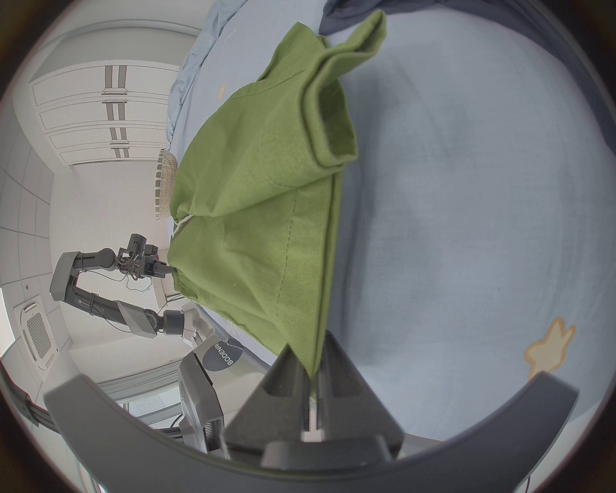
Subtracting the depth of the spot at x=338, y=263 from that of the spot at x=203, y=353 gives 14.0 cm.
Seen from the camera, the spot at x=345, y=252 lies at a depth of 9.4 cm.
From the lens, the spot at x=423, y=310 is about 6.8 cm away.
The straight-line distance between the spot at x=423, y=310 and the spot at x=429, y=351 is 2.6 cm.
